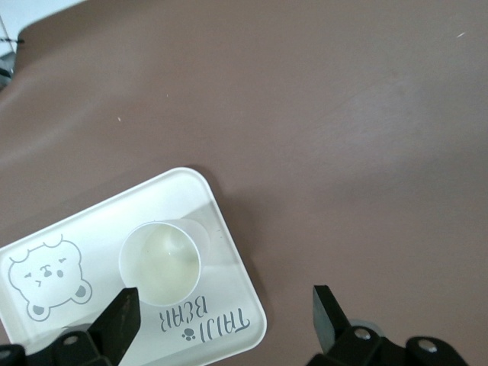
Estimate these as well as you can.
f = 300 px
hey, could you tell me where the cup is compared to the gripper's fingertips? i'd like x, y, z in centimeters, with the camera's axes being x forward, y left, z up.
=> (18.2, 8.6, -2.0)
